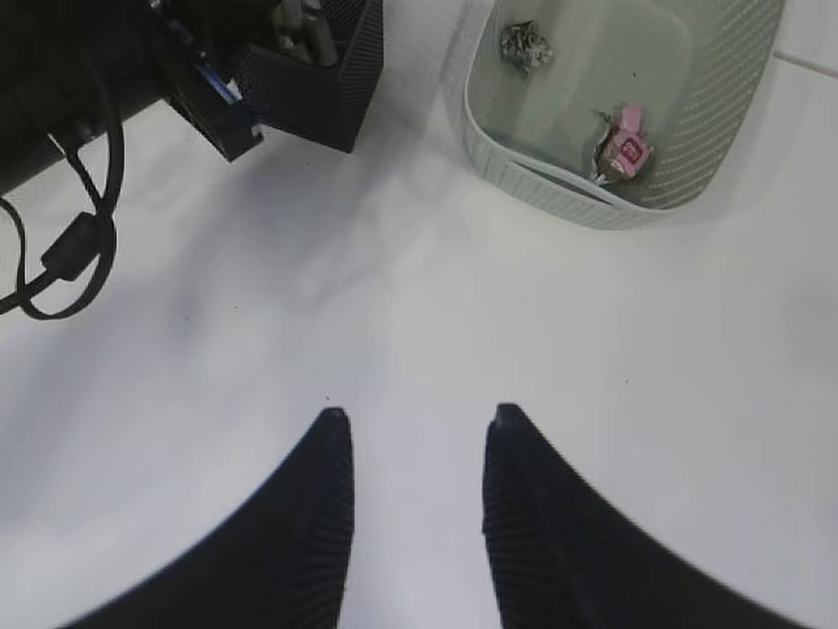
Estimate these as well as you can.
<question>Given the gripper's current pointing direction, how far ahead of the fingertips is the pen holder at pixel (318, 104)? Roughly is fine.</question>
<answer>29 cm.</answer>
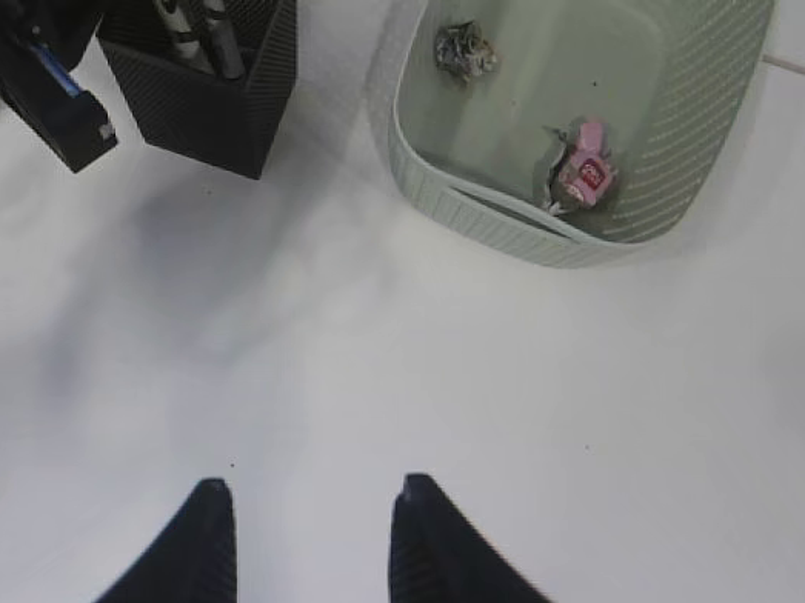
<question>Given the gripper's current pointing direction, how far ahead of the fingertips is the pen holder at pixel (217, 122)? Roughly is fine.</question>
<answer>29 cm.</answer>
